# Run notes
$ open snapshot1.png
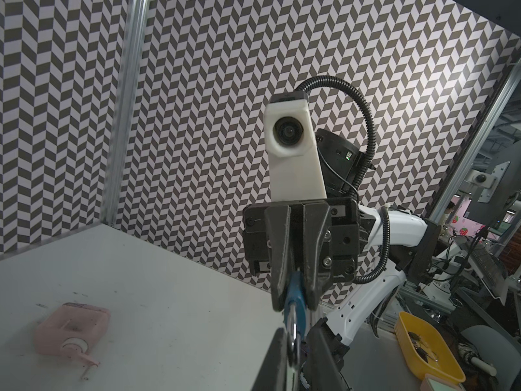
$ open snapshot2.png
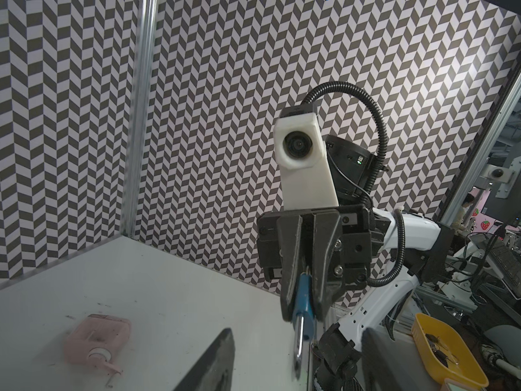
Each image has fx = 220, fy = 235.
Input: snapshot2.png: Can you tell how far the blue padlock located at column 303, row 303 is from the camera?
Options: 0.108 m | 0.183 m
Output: 0.108 m
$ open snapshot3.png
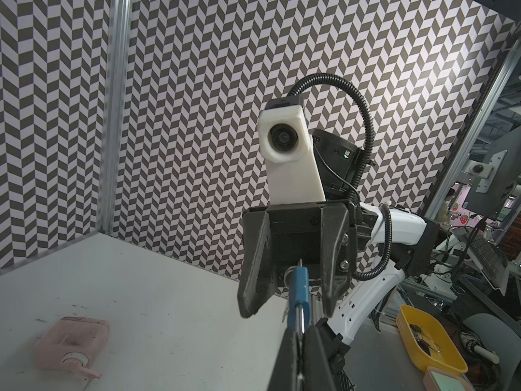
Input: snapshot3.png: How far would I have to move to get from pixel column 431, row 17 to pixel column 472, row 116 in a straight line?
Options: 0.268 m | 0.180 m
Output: 0.268 m
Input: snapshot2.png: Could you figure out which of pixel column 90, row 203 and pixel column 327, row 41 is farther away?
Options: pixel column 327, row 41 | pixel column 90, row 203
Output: pixel column 90, row 203
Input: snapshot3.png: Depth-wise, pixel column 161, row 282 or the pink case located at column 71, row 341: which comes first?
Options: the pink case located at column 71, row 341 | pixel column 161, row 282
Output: the pink case located at column 71, row 341
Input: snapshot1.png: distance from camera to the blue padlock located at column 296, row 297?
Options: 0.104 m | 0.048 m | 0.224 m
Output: 0.104 m
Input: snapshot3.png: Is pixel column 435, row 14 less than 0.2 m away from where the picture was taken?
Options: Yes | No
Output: No
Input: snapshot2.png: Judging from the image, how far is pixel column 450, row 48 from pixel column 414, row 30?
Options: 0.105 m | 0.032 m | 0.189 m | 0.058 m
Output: 0.105 m
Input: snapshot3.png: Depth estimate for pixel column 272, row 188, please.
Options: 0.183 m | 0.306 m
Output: 0.183 m
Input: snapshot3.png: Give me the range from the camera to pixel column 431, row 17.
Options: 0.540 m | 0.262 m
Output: 0.540 m
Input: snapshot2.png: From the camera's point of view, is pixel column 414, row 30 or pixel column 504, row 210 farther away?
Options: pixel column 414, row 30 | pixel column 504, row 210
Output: pixel column 414, row 30
